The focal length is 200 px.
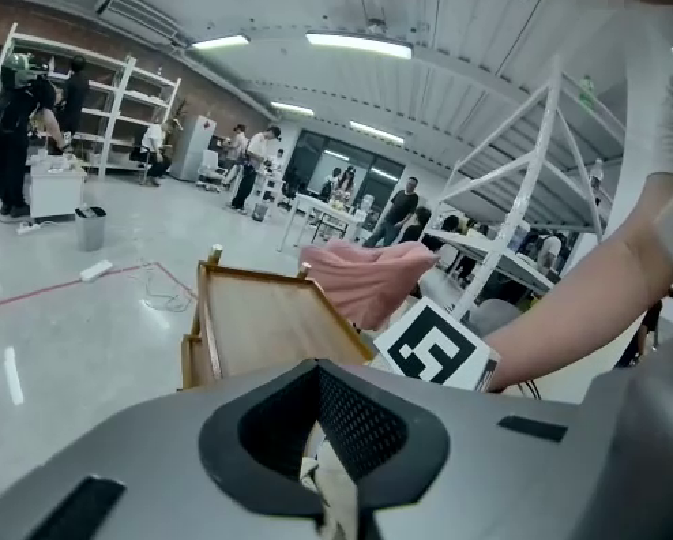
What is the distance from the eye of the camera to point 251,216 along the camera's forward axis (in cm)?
348.1

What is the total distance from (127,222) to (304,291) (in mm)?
2198

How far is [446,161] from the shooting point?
4.32 meters

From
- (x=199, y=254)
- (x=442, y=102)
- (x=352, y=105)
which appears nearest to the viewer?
(x=199, y=254)

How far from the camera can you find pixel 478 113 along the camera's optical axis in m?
2.20

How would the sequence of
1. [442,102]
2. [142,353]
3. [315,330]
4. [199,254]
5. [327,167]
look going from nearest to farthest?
[315,330]
[142,353]
[199,254]
[442,102]
[327,167]

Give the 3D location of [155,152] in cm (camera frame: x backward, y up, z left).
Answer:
(-228.9, 190.4, 287.9)

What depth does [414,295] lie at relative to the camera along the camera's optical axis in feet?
6.11

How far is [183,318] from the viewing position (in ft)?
3.20

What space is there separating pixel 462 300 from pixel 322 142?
5.14 metres

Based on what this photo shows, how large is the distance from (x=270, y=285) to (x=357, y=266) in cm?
69.1

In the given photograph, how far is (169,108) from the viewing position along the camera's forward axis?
2384mm

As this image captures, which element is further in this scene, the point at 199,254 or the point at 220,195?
the point at 220,195

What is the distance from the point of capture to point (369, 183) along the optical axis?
15.972 ft

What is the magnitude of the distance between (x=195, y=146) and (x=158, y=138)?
125.3 cm

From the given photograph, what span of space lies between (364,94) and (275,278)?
13.699ft

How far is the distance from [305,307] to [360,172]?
5.05 metres

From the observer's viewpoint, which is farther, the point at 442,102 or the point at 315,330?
the point at 442,102

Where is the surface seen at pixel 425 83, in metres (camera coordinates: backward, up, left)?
(-2.131, 2.511, -1.297)

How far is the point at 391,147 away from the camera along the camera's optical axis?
4550mm

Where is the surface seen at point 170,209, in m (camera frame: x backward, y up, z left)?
(-2.153, 0.794, 2.176)

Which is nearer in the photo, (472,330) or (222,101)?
(472,330)

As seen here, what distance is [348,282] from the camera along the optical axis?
1133 mm
